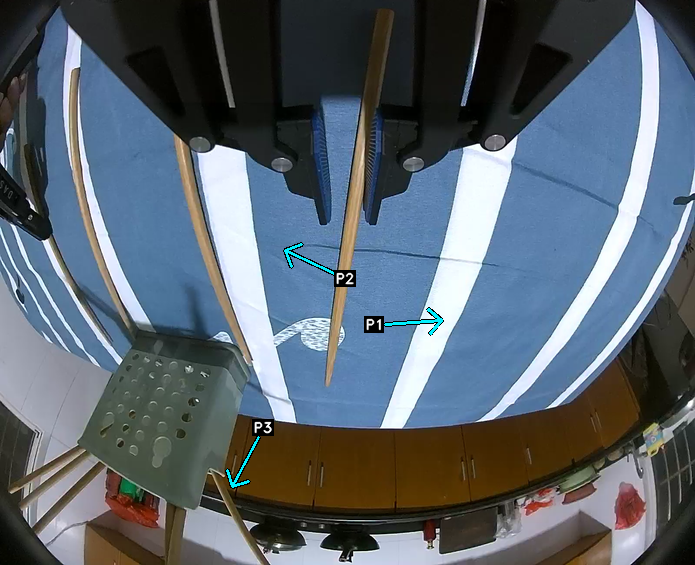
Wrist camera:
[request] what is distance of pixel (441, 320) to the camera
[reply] roughly 179 mm
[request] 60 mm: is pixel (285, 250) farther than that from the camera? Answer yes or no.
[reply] yes
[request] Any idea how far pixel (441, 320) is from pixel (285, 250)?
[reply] roughly 115 mm
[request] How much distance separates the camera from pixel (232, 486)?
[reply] roughly 937 mm
